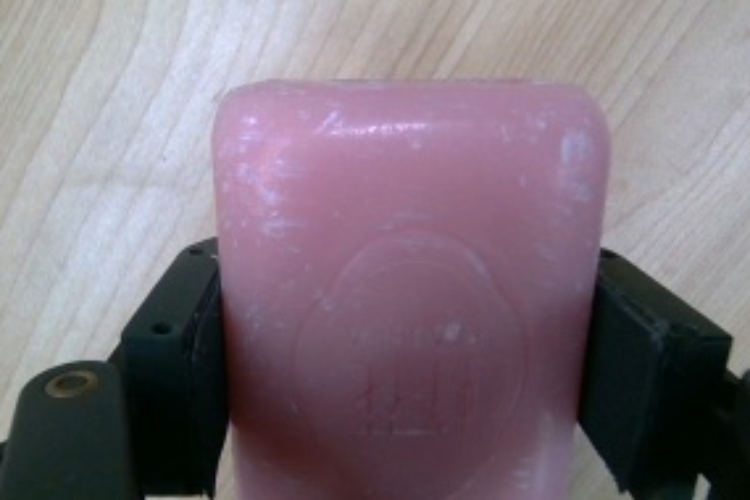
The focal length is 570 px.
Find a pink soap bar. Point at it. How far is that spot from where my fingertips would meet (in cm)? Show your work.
Where the fingertips would meet: pixel (385, 309), depth ~ 11.4 cm
Pink soap bar: pixel (411, 190), depth ~ 6.6 cm
Forward = object depth - fingertip depth = 6.6 - 11.4 = -4.8 cm
Right of the fingertips ~ -0.1 cm
Down from the fingertips ~ -1.7 cm
Distance = sqrt(forward**2 + right**2 + down**2) = sqrt((-4.8)**2 + (-0.1)**2 + (-1.7)**2) = 5.1 cm
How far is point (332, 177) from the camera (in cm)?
6.6
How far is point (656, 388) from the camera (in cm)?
6.6
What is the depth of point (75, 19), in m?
0.13
